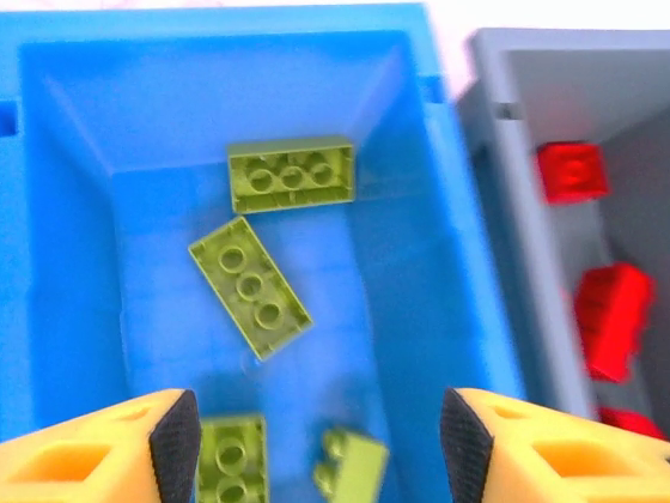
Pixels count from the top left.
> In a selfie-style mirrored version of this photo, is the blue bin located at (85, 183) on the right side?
yes
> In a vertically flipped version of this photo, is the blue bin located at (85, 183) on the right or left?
left
